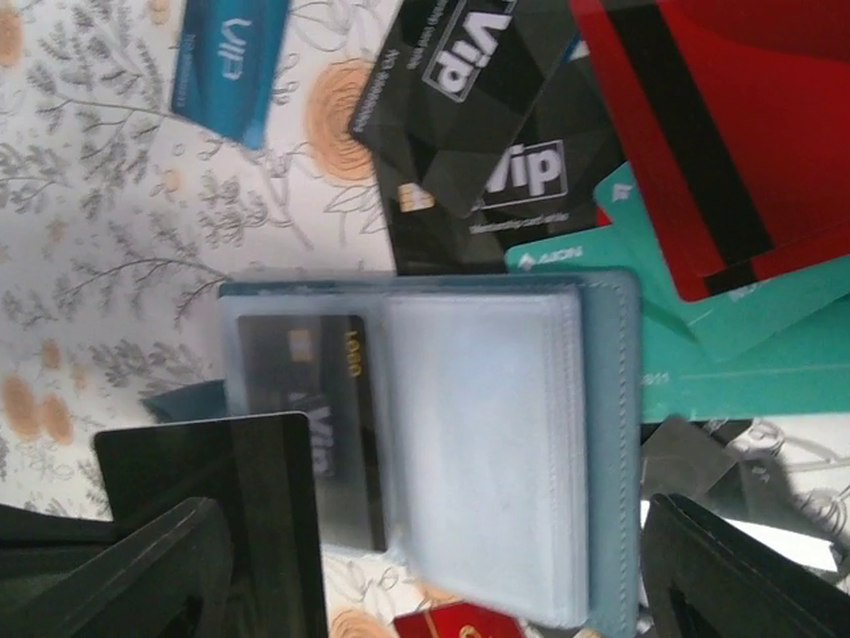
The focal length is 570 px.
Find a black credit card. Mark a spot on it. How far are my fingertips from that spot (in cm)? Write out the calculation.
Where the fingertips would meet: pixel (441, 527), depth ≈ 9.5 cm
Black credit card: pixel (534, 205), depth ≈ 16.0 cm
Ahead = object depth - fingertip depth = 16.0 - 9.5 = 6.5 cm
Right of the fingertips ≈ 2.7 cm
Down from the fingertips ≈ -6.7 cm
Distance = √(ahead² + right² + down²) = √(6.5² + 2.7² + (-6.7)²) = 9.7 cm
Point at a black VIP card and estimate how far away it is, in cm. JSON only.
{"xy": [472, 52], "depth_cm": 16.1}
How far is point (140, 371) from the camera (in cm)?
27.1
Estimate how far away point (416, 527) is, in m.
0.185
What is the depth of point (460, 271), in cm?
17.6
